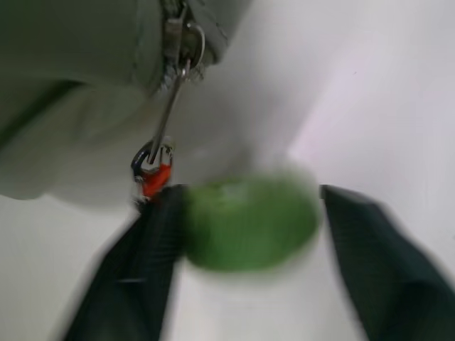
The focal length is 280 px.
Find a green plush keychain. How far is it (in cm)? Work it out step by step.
Location: (249, 224)
Edge pixels: (185, 231), (317, 216)
Span in pixels = √((317 − 185)² + (231 − 216)²) = 133 px
True span ≈ 4.3 cm
Distance = focal length × true span ÷ span in pixels = 280 × 4.3 ÷ 133 = 9.1 cm
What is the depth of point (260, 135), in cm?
15.8
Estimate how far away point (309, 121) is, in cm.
16.7
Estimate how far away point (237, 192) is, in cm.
9.4
